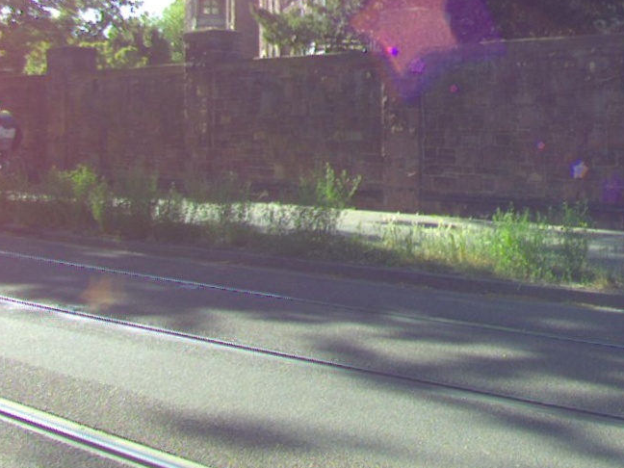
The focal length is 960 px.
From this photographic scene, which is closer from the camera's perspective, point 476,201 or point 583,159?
point 583,159

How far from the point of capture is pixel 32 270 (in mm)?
10992

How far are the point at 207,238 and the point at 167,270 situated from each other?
3.45 feet

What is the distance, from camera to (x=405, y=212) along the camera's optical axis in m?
13.4

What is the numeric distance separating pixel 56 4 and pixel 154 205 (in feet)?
123

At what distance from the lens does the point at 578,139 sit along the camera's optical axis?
11246 mm

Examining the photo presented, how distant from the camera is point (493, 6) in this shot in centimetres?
1799

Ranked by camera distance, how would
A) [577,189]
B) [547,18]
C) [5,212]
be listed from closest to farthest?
[577,189] → [5,212] → [547,18]

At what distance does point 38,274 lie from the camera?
10.6m

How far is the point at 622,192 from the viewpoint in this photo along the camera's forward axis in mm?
10859

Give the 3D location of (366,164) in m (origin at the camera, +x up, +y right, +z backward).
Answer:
(0.98, 0.81, -14.02)

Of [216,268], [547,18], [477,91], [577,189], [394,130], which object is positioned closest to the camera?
[216,268]

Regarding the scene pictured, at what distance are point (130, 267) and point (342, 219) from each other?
2414 millimetres

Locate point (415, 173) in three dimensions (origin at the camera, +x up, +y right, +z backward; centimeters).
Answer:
(79, 144, -1317)

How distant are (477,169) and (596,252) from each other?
439 cm

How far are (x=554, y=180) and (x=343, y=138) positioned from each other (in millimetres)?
3796

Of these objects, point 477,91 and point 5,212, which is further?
point 5,212

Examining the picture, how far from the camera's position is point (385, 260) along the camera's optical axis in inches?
373

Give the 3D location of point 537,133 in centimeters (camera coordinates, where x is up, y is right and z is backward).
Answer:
(119, 281, -1170)

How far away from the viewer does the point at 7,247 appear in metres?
13.2

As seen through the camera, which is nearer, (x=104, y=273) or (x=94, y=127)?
(x=104, y=273)

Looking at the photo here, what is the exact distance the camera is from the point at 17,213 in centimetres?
1443

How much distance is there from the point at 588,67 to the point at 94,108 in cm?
1122
